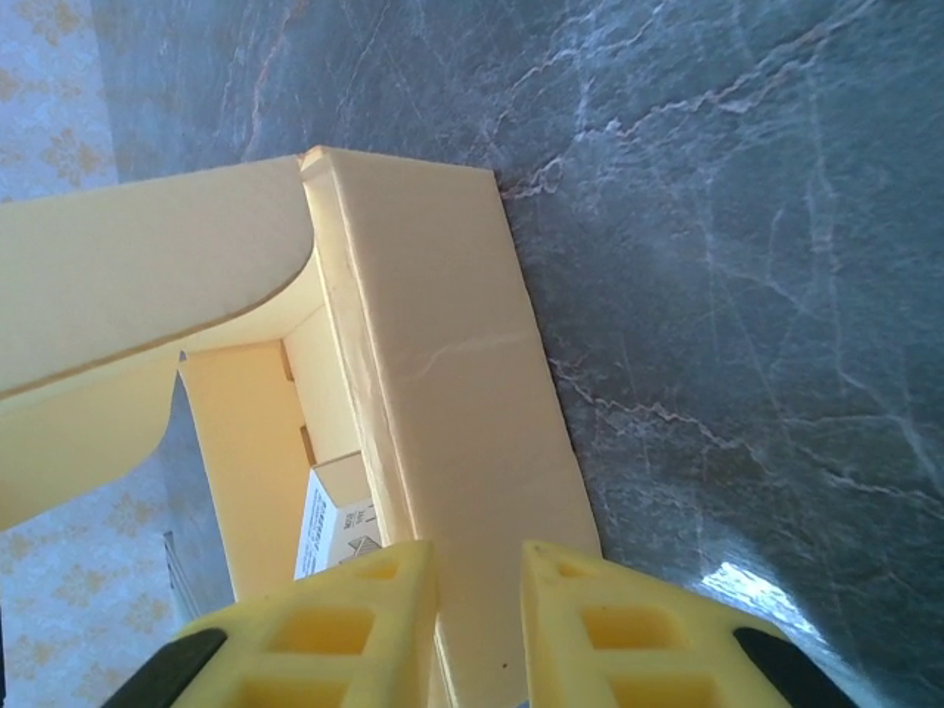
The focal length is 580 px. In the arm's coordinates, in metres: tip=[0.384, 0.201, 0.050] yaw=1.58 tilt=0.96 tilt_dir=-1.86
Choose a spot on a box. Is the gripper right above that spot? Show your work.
Box: pixel (443, 369)
Where the gripper would land: (614, 509)
Gap right in the picture ≈ -0.018 m
Gap up in the picture ≈ 0.028 m
Picture right, in the arm's axes = (cos(yaw), sin(yaw)) = (cos(1.58), sin(1.58)) = (-0.009, 1.000)
Picture up, in the arm's axes = (-sin(yaw), cos(yaw)) = (-1.000, -0.009)
Move = gap right · picture right + gap up · picture up = -0.018 · (-0.009, 1.000) + 0.028 · (-1.000, -0.009) = (-0.028, -0.018) m
New position = tip + move = (0.384, 0.201) + (-0.028, -0.018) = (0.356, 0.183) m
Distance to move = √((-0.028)² + (-0.018)²) = 0.033 m
Lined up (within 0.02 m)? 0.033 ≥ 0.02, so no
